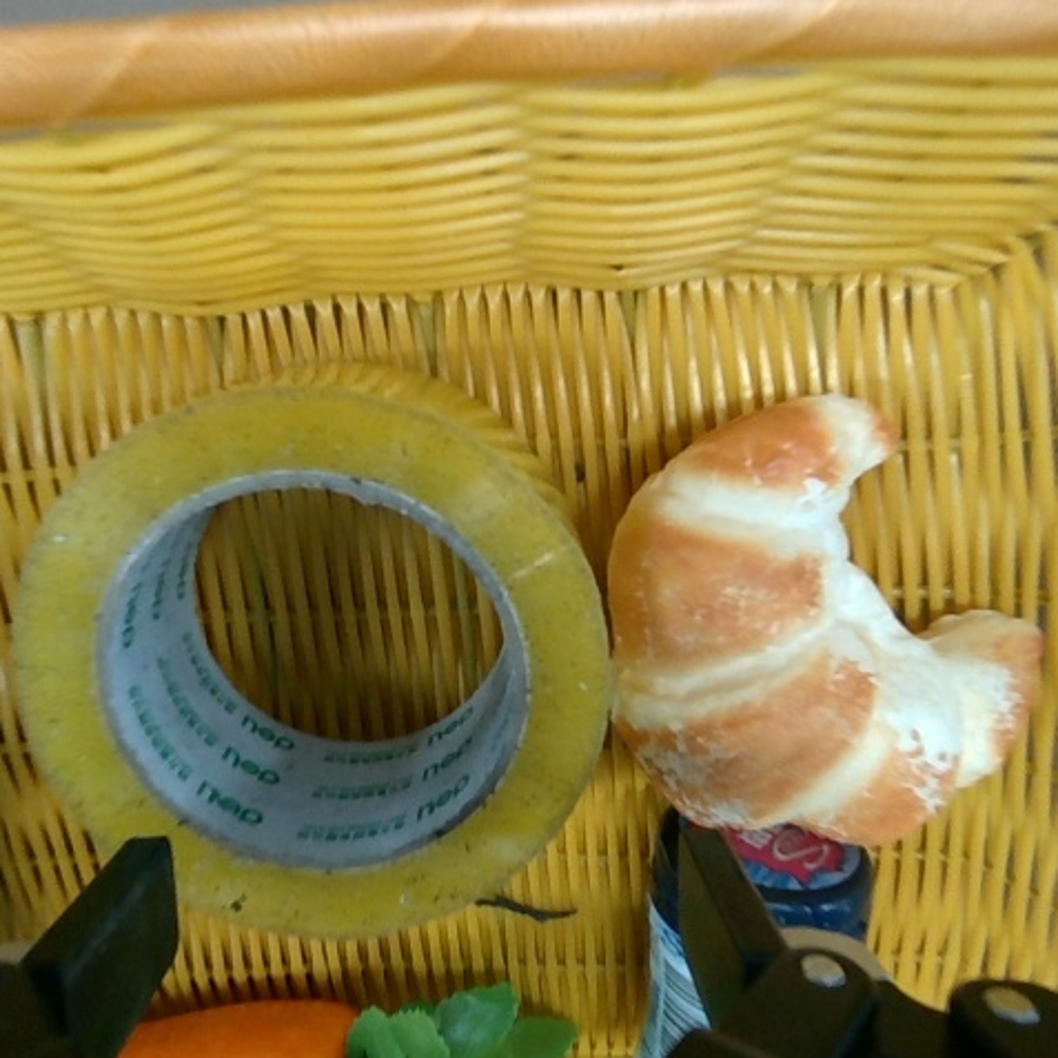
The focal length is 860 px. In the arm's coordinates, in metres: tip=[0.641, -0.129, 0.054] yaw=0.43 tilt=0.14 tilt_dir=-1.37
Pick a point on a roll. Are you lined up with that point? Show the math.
Roll: pixel (307, 835)
Going straight down, the gripper lands at: (434, 807)
Gap right in the picture: about -0.027 m
Gap up in the picture: about -0.009 m
Picture right, in the arm's axes = (cos(yaw), sin(yaw)) = (cos(0.43), sin(0.43)) = (0.909, 0.417)
Picture up, in the arm's axes = (-sin(yaw), cos(yaw)) = (-0.417, 0.909)
Move = gap right * picture right + gap up * picture up = -0.027 * (0.909, 0.417) + (-0.009) * (-0.417, 0.909) = (-0.021, -0.019) m
New position = tip + move = (0.641, -0.129) + (-0.021, -0.019) = (0.620, -0.148) m
Length of the move = sqrt((-0.021)^2 + (-0.019)^2) = 0.028 m
Lined up (within 0.02 m)? 0.028 >= 0.02, so no
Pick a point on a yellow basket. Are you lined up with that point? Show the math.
Yellow basket: pixel (642, 220)
Going straight down, the gripper lands at: (434, 807)
Gap right in the picture: about 0.040 m
Gap up in the picture: about 0.115 m
Picture right, in the arm's axes = (cos(yaw), sin(yaw)) = (cos(0.43), sin(0.43)) = (0.909, 0.417)
Picture up, in the arm's axes = (-sin(yaw), cos(yaw)) = (-0.417, 0.909)
Move = gap right * picture right + gap up * picture up = 0.040 * (0.909, 0.417) + 0.115 * (-0.417, 0.909) = (-0.012, 0.121) m
New position = tip + move = (0.641, -0.129) + (-0.012, 0.121) = (0.629, -0.008) m
Length of the move = sqrt((-0.012)^2 + 0.121^2) = 0.122 m
Lined up (within 0.02 m)? 0.122 >= 0.02, so no
